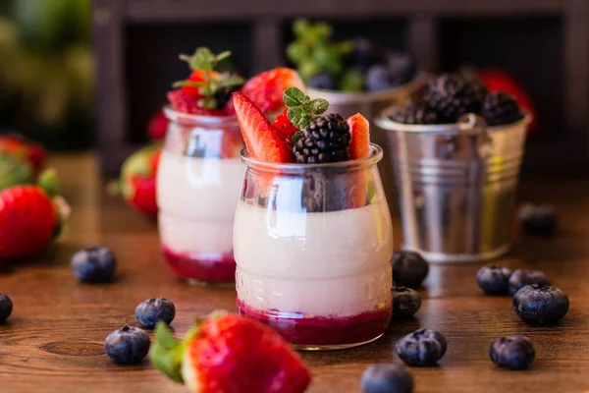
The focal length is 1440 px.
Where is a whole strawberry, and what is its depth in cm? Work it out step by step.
Pixel: (141, 179)
Edge pixels: (139, 210), (143, 147)
Apparent size = √((143 - 139)² + (210 - 147)²) = 63 px
Real size ≈ 3.3 cm
Depth = focal length · real size / apparent size = 1440 · 3.3 / 63 = 75.4 cm
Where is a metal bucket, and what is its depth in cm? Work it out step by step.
Pixel: (455, 185)
Edge pixels: (444, 126), (471, 259)
Apparent size = √((471 - 444)² + (259 - 126)²) = 136 px
Real size ≈ 6.3 cm
Depth = focal length · real size / apparent size = 1440 · 6.3 / 136 = 66.7 cm
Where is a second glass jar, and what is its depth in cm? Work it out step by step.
Pixel: (199, 195)
Edge pixels: (197, 281), (201, 116)
Apparent size = √((201 - 197)² + (281 - 116)²) = 165 px
Real size ≈ 7.1 cm
Depth = focal length · real size / apparent size = 1440 · 7.1 / 165 = 62.0 cm
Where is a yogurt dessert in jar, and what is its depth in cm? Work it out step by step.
Pixel: (312, 226)
Edge pixels: (293, 88), (330, 348)
Apparent size = √((330 - 293)² + (348 - 88)²) = 263 px
Real size ≈ 9.7 cm
Depth = focal length · real size / apparent size = 1440 · 9.7 / 263 = 53.1 cm
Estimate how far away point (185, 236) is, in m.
0.625
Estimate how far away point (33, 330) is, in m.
0.572
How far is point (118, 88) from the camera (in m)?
0.841
